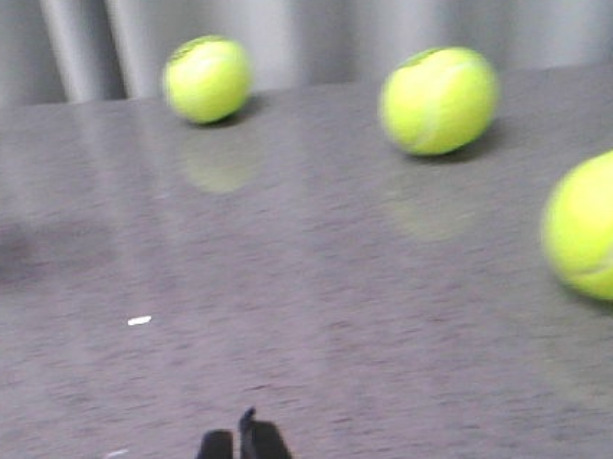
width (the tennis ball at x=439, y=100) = 7.1 centimetres
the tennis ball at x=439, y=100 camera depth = 43.3 centimetres
